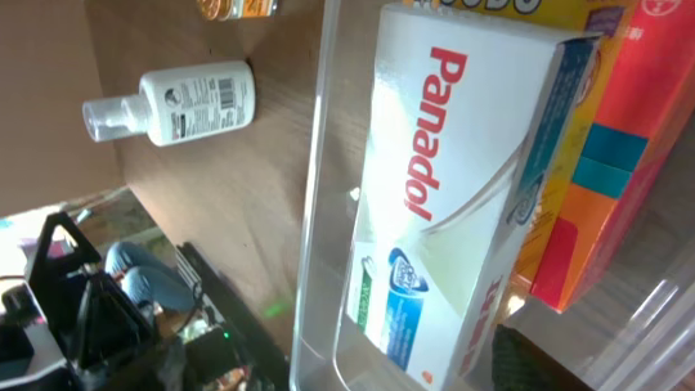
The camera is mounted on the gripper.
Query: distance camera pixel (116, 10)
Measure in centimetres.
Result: 62.0 centimetres from the camera.
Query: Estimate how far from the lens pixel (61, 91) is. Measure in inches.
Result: Approximately 31.4 inches.
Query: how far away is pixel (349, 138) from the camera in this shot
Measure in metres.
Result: 0.308 metres, roughly.
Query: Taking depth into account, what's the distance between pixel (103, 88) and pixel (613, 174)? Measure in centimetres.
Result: My estimate is 90.8 centimetres.
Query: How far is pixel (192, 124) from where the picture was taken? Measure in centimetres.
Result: Maybe 35.4 centimetres.
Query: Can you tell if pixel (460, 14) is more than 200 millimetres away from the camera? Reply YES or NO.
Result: NO.
